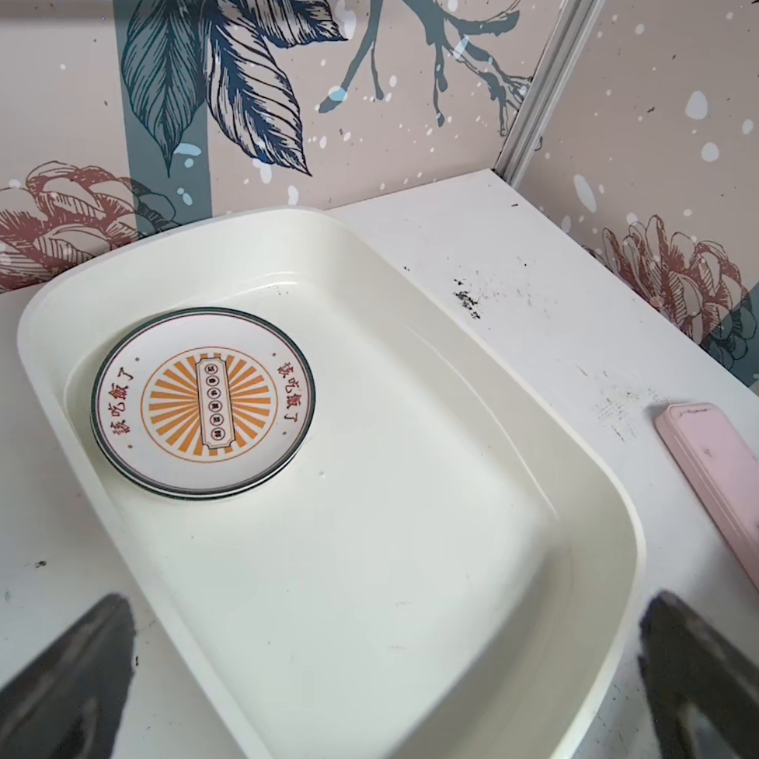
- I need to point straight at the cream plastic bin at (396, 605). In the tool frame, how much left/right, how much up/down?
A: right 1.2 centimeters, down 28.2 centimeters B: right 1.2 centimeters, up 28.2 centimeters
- A
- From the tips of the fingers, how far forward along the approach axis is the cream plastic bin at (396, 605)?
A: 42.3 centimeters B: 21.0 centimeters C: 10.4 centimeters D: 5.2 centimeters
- B
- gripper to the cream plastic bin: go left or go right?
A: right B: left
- A
